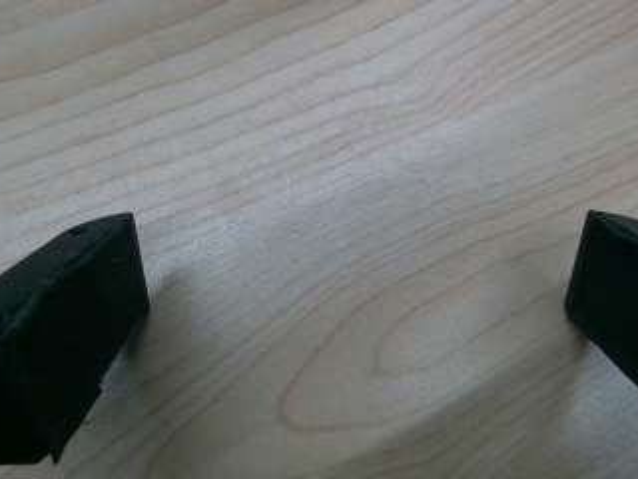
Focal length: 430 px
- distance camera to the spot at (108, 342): 7.4 centimeters
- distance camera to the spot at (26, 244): 10.5 centimeters
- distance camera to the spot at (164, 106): 12.0 centimeters
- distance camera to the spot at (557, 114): 12.1 centimeters
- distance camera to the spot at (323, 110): 12.1 centimeters
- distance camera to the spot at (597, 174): 11.4 centimeters
